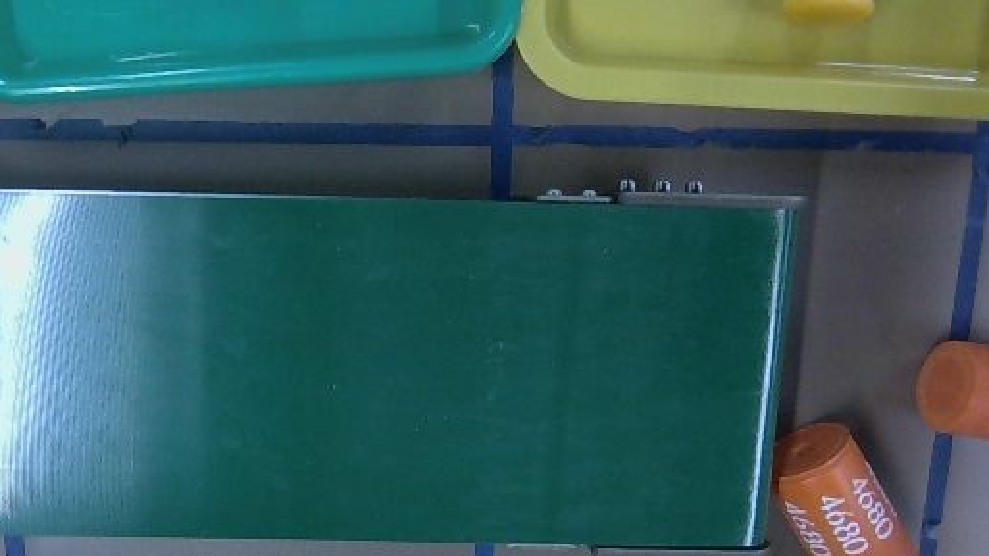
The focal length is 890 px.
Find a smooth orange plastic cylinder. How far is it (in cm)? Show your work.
Pixel: (841, 514)
Edge pixels: (800, 540), (883, 491)
Apparent size = sqrt((883 - 800)**2 + (540 - 491)**2) = 96 px
Actual size ~ 4.5 cm
Depth = focal length * actual size / apparent size = 890 * 4.5 / 96 = 41.7 cm
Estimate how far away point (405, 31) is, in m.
0.411
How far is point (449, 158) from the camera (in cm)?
43.0
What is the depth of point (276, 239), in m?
0.367
